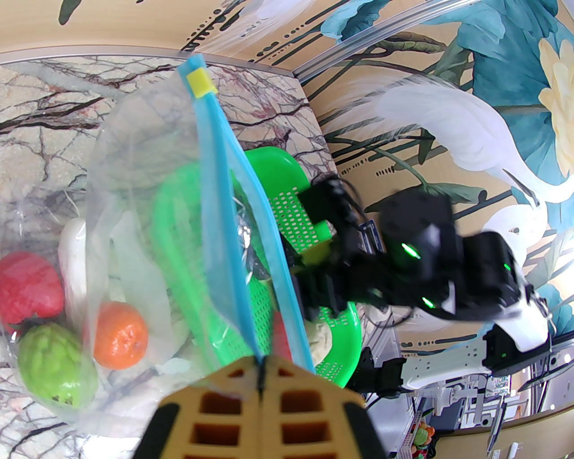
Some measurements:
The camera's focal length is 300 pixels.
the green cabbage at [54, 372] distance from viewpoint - 17 centimetres
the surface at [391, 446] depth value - 69 centimetres
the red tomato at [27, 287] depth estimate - 18 centimetres
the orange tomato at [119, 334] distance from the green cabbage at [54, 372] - 7 centimetres
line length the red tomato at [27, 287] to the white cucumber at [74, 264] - 5 centimetres
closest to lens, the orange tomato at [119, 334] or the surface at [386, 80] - the orange tomato at [119, 334]
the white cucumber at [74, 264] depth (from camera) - 21 centimetres
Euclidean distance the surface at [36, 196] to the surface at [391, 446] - 112 centimetres
